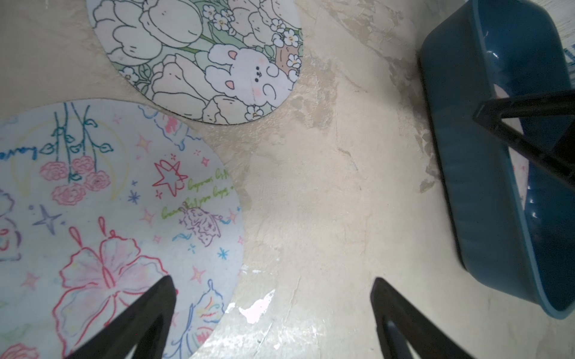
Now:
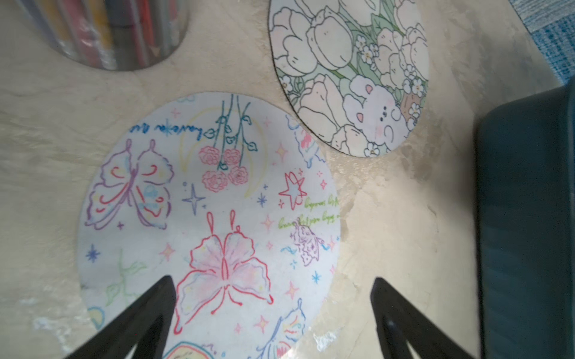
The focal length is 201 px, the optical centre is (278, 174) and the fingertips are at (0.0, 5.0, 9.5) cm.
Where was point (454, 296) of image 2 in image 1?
[394, 224]
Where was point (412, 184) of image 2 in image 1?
[313, 133]
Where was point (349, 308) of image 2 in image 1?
[274, 272]
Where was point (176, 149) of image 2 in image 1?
[8, 176]
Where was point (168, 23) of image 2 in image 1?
out of view
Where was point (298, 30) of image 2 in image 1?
[128, 18]
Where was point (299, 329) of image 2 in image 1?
[219, 309]
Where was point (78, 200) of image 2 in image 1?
out of view
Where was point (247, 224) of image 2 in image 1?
[122, 225]
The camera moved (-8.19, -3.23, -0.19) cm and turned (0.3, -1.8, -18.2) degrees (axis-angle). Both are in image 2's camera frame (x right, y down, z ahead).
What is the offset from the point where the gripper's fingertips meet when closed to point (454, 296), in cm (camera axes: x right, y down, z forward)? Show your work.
In image 1: (394, 224)
Lens distortion: small
With the camera's turn undone = (394, 224) rotated by (-0.3, 1.8, 18.2) degrees = (380, 261)
Shift in x = 380 - 454 = -74 px
Pixels from centre = 380 - 278 = 102 px
Depth = (focal length * move right - pixels from centre * move ahead) / shift = (201 * (-8.19) - 102 * (-0.19)) / (-74) = (-1646.19 - (-19.38)) / (-74) = -1626.81 / (-74) = 22.0 cm
Right of the camera: about 19.3 cm
Down from the camera: about 12.5 cm
From the fingertips = (right, down, depth) - fingertips = (19.3, 12.5, 22.0) - (0.0, 5.0, 9.5) = (19.3, 7.5, 12.5) cm
Between the fingers? no
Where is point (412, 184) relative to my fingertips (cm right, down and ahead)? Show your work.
In image 1: (313, 133)
Lens distortion: small
With the camera's turn undone = (313, 133) rotated by (-0.3, 1.8, 18.2) degrees = (330, 148)
Shift in x = 330 - 412 = -82 px
Pixels from centre = 330 - 278 = 52 px
Depth = (focal length * move right - pixels from centre * move ahead) / shift = (201 * (-8.19) - 52 * (-0.19)) / (-82) = (-1646.19 - (-9.88)) / (-82) = -1636.31 / (-82) = 20.0 cm
Right of the camera = (x - centre x) * depth / focal length = (412 - 278) * 20.0 / 201 = 13.3 cm
Down from the camera = (y - centre y) * depth / focal length = (184 - 174) * 20.0 / 201 = 1.0 cm
From the fingertips = (right, down, depth) - fingertips = (13.3, 1.0, 20.0) - (0.0, 5.0, 9.5) = (13.3, -4.0, 10.5) cm
Between the fingers? no
